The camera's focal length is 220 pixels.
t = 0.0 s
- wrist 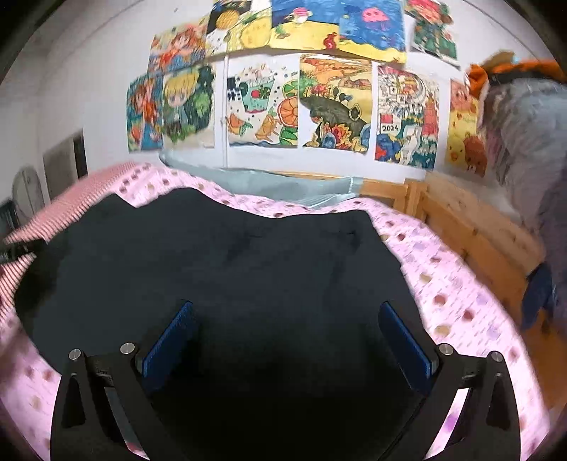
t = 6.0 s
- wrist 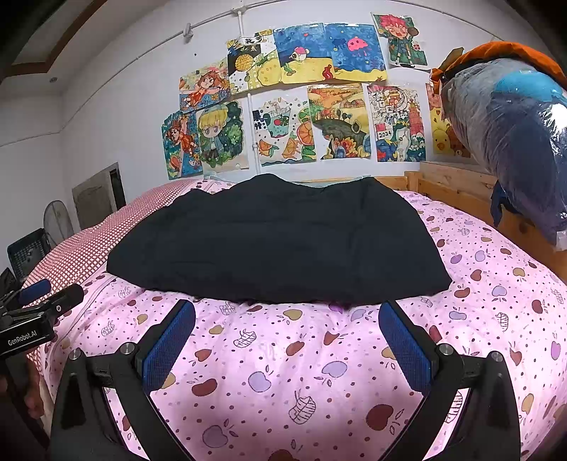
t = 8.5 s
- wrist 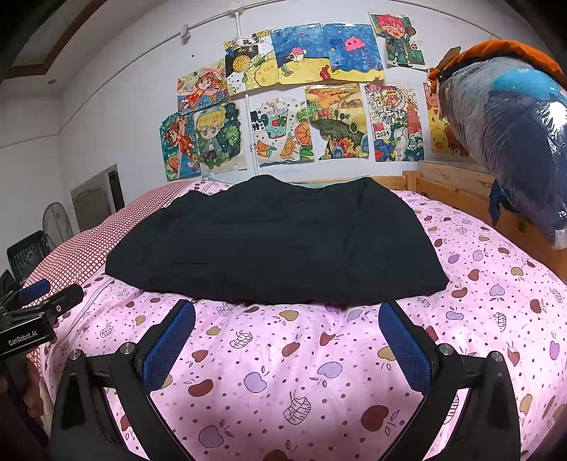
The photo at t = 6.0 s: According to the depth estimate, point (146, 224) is 361 millimetres from the camera.
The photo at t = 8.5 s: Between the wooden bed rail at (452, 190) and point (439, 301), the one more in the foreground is point (439, 301).
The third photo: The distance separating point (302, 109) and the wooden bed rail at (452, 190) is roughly 695 millimetres.
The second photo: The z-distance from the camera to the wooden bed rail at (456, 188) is 524 millimetres.
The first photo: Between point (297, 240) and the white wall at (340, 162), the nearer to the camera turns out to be point (297, 240).
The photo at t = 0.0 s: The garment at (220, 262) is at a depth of 184 millimetres.
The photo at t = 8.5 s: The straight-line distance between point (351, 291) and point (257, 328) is 102 millimetres.
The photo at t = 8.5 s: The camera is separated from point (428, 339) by 68 millimetres.
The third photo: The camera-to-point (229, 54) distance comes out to 774 millimetres.
